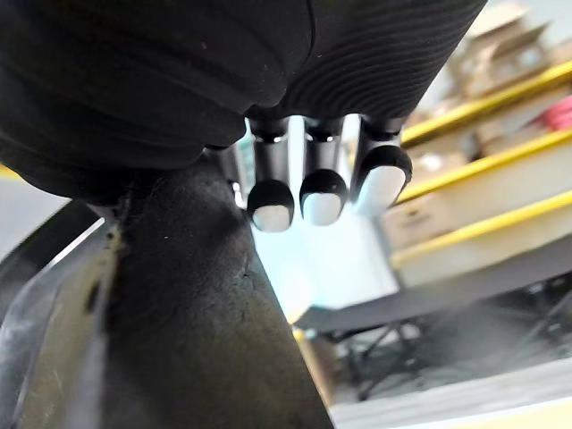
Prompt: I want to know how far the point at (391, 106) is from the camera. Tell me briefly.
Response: Around 7cm.

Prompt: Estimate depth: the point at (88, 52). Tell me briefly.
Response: Looks like 4cm.

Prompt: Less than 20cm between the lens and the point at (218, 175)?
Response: yes

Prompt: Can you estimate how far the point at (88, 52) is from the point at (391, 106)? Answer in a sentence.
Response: My estimate is 7cm.

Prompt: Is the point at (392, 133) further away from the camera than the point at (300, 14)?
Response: yes

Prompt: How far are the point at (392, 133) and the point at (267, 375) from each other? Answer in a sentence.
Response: That's roughly 8cm.

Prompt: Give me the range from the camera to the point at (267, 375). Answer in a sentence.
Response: I'd estimate 6cm.

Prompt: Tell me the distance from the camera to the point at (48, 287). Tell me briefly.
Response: Looks like 8cm.

